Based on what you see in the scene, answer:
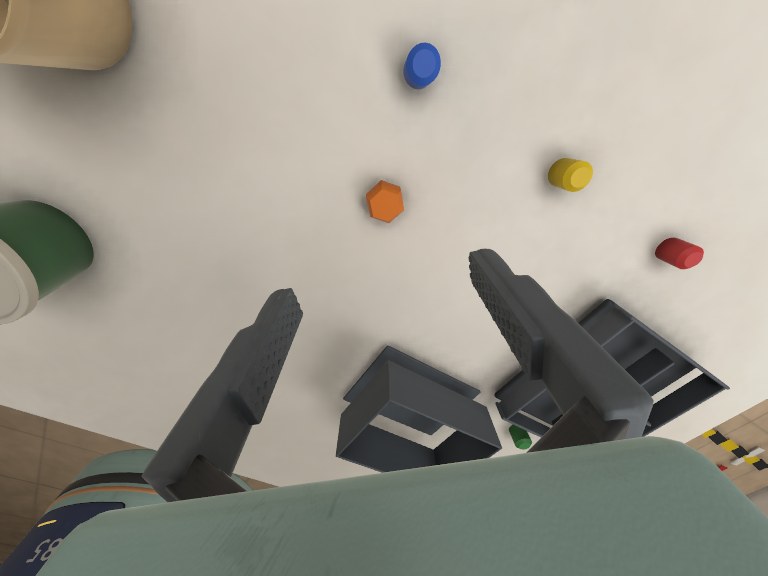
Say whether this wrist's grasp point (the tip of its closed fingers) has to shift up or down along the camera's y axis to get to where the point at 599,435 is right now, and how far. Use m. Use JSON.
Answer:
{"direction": "down", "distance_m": 0.029}

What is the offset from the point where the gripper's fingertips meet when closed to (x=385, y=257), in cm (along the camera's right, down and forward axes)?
(0.3, -2.9, 16.2)

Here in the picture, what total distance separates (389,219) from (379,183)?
3.2cm

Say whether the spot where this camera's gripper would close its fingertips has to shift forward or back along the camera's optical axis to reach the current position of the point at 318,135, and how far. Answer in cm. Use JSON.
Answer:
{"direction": "forward", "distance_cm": 10.7}

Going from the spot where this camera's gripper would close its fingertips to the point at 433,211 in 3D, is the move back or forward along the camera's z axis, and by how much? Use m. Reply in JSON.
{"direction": "forward", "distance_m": 0.139}

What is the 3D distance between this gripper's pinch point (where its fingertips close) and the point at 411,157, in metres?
0.163

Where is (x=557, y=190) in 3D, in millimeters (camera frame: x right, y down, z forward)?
(159, -89, 267)

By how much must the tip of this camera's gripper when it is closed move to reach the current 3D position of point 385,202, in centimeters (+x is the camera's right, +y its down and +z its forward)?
(0.2, -7.1, 11.3)

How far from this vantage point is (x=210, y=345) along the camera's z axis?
34.9 cm

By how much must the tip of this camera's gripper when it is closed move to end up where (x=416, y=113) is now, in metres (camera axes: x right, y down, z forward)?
(0.027, -0.139, 0.100)

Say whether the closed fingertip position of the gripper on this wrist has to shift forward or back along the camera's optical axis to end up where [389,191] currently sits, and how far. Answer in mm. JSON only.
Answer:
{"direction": "forward", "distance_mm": 109}

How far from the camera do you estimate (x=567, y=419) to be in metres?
0.057

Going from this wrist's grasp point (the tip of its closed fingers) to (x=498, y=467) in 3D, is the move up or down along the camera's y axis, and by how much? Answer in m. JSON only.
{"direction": "down", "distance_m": 0.024}

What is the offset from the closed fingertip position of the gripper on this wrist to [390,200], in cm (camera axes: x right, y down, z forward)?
(0.7, -7.3, 11.2)

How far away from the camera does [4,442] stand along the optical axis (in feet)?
5.344

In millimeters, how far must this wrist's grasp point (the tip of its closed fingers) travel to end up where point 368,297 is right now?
186

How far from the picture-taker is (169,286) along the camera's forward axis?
309 millimetres

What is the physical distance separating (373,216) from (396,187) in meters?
0.032

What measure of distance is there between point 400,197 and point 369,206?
28mm

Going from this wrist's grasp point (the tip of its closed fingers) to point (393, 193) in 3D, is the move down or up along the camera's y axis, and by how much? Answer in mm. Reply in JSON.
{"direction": "up", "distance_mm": 78}
